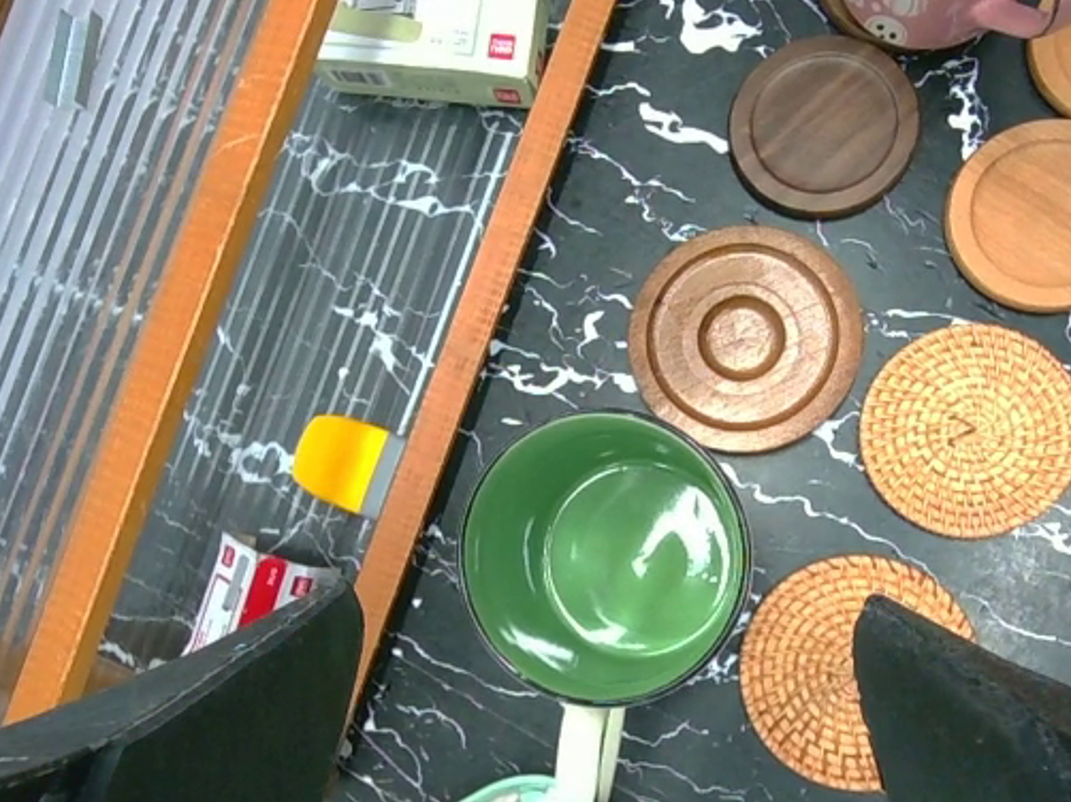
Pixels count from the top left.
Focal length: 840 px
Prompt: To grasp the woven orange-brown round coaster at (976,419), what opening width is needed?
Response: I'd estimate 3.8 in.

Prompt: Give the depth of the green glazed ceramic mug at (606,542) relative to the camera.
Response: Roughly 15.3 in from the viewpoint.

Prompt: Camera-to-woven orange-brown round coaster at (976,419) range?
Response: Roughly 14.8 in.

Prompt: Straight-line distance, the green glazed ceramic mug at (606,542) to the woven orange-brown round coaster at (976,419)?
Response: Around 6.9 in, point to point.

